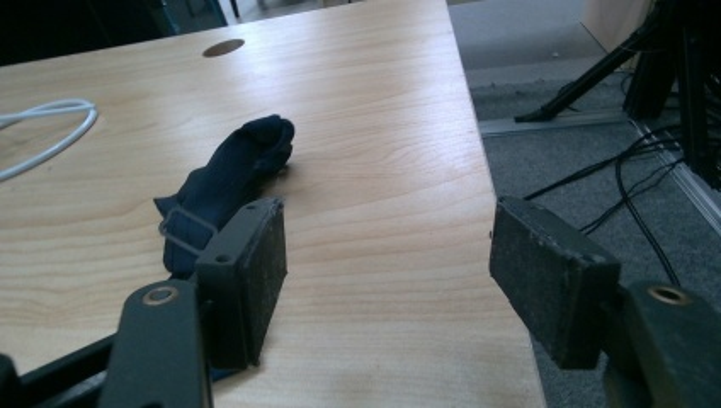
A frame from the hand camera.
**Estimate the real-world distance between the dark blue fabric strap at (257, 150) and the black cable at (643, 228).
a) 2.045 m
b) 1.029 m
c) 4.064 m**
b)

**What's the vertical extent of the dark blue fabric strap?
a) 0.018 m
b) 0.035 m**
b)

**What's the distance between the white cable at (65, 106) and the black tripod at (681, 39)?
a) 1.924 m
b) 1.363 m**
b)

